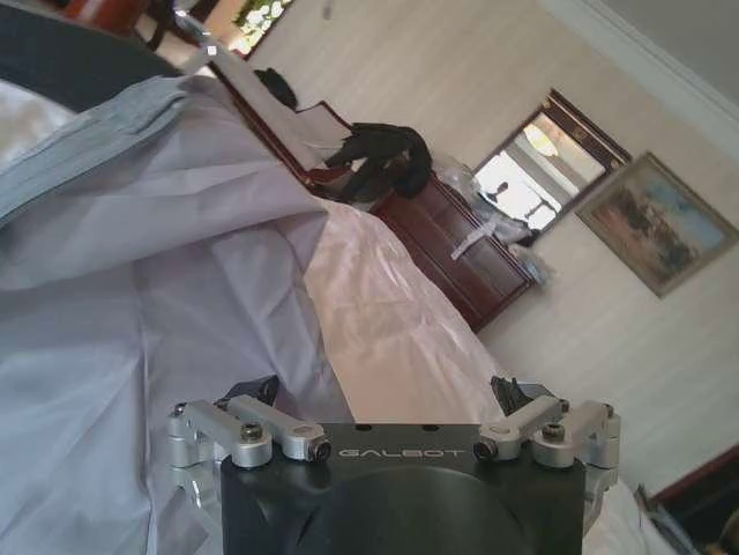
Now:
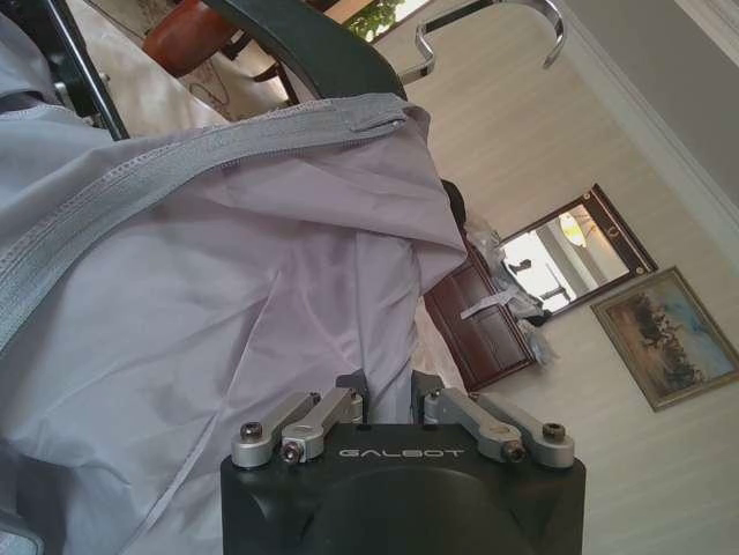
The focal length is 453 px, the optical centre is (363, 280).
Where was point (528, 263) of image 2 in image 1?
[505, 185]
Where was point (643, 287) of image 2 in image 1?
[622, 180]
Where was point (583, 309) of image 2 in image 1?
[569, 217]
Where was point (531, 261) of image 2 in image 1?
[508, 183]
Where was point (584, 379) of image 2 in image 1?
[586, 285]
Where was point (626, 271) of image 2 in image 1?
[602, 168]
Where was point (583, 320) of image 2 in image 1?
[572, 228]
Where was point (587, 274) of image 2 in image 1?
[566, 181]
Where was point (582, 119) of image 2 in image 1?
[523, 25]
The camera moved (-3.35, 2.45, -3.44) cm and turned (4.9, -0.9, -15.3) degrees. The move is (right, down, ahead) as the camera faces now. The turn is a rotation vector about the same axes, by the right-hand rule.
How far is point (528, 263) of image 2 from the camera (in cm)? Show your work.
Same point in image 1: (505, 185)
Lens distortion: small
With the camera's turn undone = (505, 185) rotated by (-4.9, 0.9, 15.3) degrees = (526, 265)
Disparity in x = 526 - 528 = -2 px, too small to triangulate
Depth ≈ 346.5 cm
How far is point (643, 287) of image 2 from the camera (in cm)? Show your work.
Same point in image 1: (622, 180)
Lens distortion: small
With the camera's turn undone = (622, 180) rotated by (-4.9, 0.9, 15.3) degrees = (641, 291)
Disparity in y = 291 - 287 = 4 px, too small to triangulate
Depth ≈ 317.9 cm
